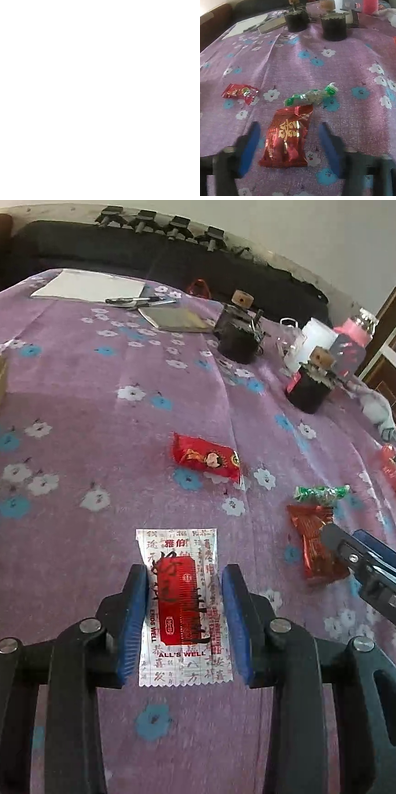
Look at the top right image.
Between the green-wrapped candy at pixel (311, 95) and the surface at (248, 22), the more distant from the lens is the surface at (248, 22).
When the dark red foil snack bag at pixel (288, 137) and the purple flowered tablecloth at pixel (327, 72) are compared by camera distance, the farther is the purple flowered tablecloth.
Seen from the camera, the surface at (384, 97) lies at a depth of 135 millimeters.
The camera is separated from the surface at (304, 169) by 121 millimeters.
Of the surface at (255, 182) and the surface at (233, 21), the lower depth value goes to the surface at (255, 182).
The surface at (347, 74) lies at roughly 191 millimeters from the camera.
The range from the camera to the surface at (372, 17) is 306 millimeters.
